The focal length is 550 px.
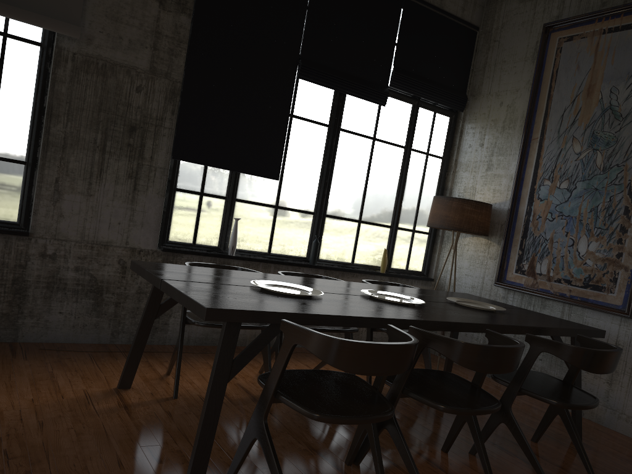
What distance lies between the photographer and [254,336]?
6178 millimetres

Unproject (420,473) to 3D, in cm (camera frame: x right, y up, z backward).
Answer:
(69, -144, -361)

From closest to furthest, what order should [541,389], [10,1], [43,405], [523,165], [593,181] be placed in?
[43,405] → [541,389] → [10,1] → [593,181] → [523,165]

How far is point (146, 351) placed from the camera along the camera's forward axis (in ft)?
17.4

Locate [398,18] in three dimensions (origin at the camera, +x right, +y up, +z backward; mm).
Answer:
(994, 2846, -6602)

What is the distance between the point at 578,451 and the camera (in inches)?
165

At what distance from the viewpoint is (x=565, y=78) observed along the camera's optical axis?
20.0 feet

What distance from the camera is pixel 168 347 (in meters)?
5.56

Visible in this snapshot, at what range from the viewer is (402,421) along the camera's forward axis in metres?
4.56

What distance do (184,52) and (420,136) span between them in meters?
3.25

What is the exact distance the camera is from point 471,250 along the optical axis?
705 centimetres

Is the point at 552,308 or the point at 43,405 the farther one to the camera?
the point at 552,308

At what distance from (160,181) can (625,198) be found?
15.0 feet

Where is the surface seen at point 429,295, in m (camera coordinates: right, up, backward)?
(1.08, -0.39, -5.22)

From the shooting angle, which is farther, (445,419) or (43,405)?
(445,419)

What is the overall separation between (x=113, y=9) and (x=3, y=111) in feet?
4.36

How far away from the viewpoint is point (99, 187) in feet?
16.7

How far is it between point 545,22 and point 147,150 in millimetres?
4824

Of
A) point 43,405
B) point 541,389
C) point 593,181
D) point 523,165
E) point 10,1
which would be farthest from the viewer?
point 523,165

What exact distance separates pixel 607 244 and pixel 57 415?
5136 mm

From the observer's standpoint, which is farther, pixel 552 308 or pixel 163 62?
pixel 552 308

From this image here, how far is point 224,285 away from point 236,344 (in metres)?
0.72

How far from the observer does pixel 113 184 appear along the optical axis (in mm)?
5154
